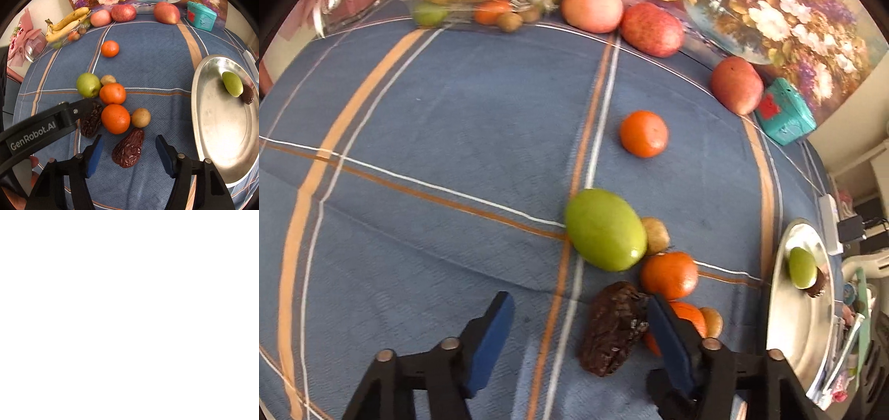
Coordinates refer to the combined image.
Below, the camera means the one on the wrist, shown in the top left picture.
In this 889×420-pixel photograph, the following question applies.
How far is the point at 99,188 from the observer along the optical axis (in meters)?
0.119

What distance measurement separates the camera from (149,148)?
0.123m

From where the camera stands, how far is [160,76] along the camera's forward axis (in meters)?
0.142

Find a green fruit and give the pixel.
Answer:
[232,84]

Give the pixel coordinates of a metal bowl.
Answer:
[215, 129]

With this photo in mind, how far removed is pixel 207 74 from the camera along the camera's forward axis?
4.52 inches

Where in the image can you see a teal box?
(201,15)

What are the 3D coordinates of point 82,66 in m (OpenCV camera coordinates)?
(-0.103, -0.096, 0.184)

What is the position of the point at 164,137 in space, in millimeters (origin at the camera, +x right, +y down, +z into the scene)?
(46, 34, 122)

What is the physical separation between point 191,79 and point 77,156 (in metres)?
0.179

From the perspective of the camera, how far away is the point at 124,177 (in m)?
0.119

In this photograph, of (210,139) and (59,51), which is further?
(59,51)

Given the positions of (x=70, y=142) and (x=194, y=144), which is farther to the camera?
(x=70, y=142)

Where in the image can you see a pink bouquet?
(24,43)

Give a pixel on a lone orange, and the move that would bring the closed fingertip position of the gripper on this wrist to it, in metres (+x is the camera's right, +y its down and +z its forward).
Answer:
(109,48), offset (-0.036, -0.150, 0.023)

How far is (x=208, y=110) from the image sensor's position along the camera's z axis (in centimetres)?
11.6

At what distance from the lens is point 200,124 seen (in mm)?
110

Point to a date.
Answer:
(247, 96)

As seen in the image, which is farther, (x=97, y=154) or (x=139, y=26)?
(x=139, y=26)

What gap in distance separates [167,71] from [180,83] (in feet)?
0.089

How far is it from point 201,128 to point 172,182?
3.41 inches

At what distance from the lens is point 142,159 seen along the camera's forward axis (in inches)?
4.76

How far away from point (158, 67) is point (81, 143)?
0.177 metres
